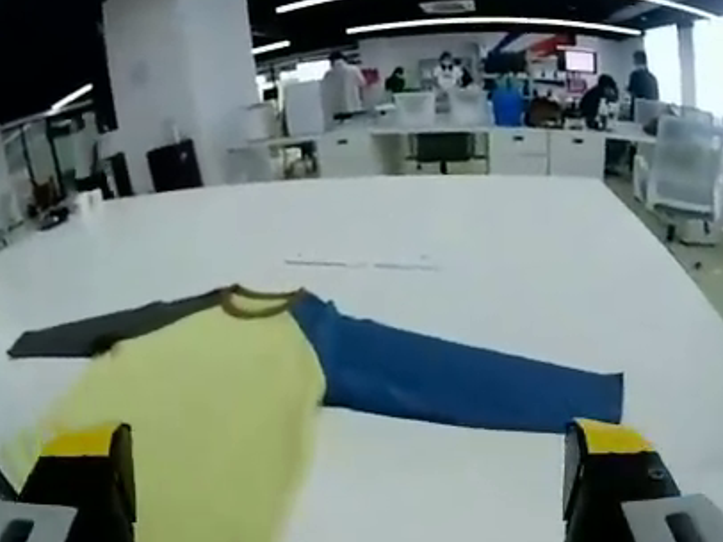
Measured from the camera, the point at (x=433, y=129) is 7.5 feet away.
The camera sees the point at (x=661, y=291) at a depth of 1.4 feet.
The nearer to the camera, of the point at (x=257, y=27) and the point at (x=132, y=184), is the point at (x=132, y=184).
